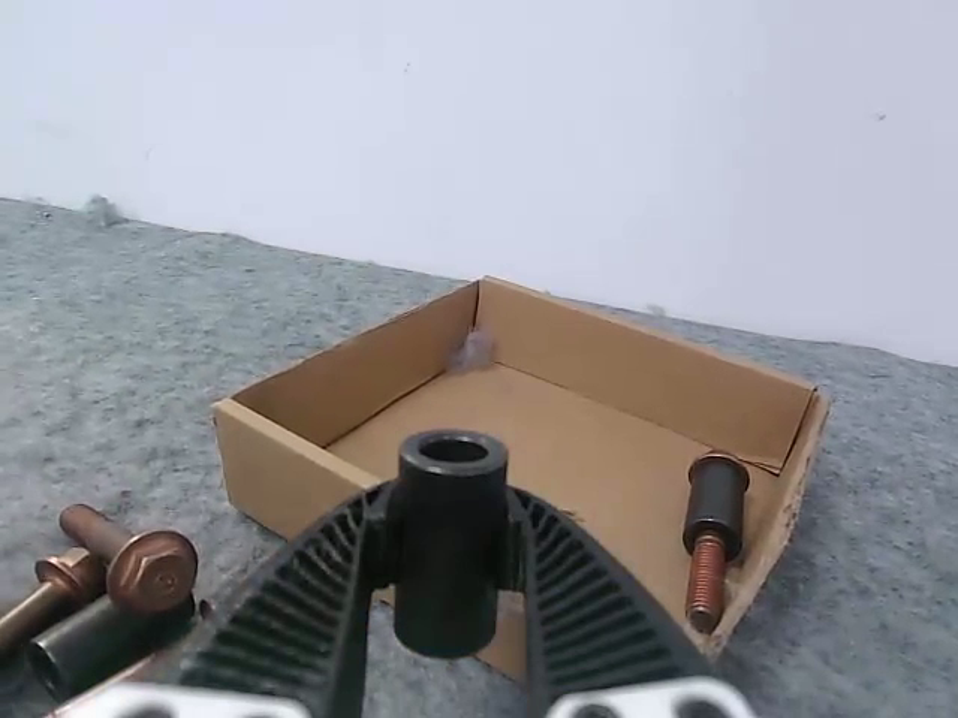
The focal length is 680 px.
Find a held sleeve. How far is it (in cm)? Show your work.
Pixel: (451, 546)
Endpoints: (445, 657), (453, 430)
Span in pixels = √((453 - 445)² + (657 - 430)²) = 227 px
Actual span ≈ 3.9 cm
Depth = focal length × actual span / span in pixels = 680 × 3.9 / 227 = 11.7 cm
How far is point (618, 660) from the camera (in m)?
0.083
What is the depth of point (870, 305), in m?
0.393
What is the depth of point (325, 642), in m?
0.086
